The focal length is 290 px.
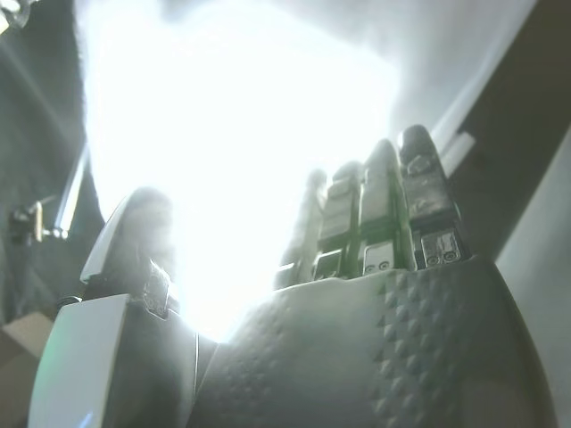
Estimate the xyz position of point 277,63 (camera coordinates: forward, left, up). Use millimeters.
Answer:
(395, 37, 221)

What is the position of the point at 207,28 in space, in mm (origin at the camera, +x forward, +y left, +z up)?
(406, 136, 277)

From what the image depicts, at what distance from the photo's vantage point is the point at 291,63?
39.0 cm

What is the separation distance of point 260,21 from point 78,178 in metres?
0.458

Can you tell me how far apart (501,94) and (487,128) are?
0.122 feet

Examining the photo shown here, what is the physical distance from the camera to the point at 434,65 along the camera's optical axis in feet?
1.118

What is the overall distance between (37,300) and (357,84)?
865 millimetres

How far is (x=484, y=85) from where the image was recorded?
0.320 meters

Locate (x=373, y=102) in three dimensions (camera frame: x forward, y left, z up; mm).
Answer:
(377, -87, 160)

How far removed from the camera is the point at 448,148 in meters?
0.353

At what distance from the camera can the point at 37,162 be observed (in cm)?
57.4

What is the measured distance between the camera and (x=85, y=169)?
0.574m

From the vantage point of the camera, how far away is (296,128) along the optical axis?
421 mm

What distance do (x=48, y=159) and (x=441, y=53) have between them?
2.318 ft

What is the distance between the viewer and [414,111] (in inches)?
14.35

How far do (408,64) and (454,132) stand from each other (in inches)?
3.86

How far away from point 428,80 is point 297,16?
0.181 m

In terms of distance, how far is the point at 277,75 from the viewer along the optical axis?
0.401 metres
